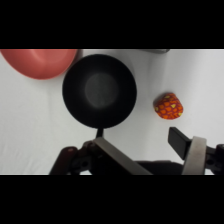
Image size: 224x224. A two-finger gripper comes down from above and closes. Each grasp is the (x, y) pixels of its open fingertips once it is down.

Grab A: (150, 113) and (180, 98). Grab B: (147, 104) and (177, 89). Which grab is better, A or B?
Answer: A

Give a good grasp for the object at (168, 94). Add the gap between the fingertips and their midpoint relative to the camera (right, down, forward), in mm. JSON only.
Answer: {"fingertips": [[157, 119], [177, 91]], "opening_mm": 87, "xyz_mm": [144, -20, 319]}

